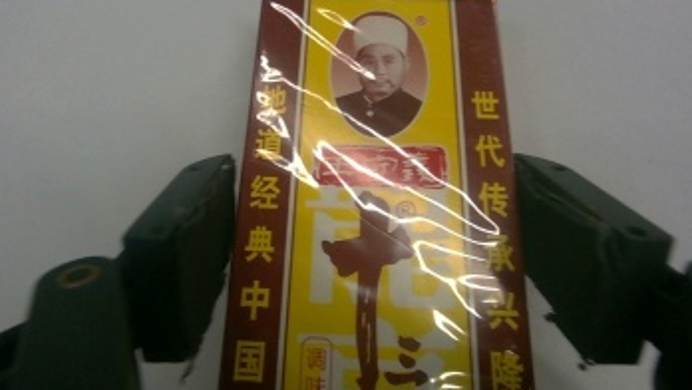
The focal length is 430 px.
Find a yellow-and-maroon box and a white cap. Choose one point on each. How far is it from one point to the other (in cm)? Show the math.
Yellow-and-maroon box: pixel (378, 309), depth: about 7.3 cm
White cap: pixel (378, 28), depth: about 9.0 cm
Gap in the image plane: about 5.3 cm
Depth gap = 9.0 - 7.3 = 1.7 cm
Distance = sqrt(gap in the image plane^2 + depth gap^2) = sqrt(5.3^2 + 1.7^2) = 5.6 cm
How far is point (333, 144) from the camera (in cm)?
8.2
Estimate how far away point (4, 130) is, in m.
0.13
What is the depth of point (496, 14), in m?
0.09
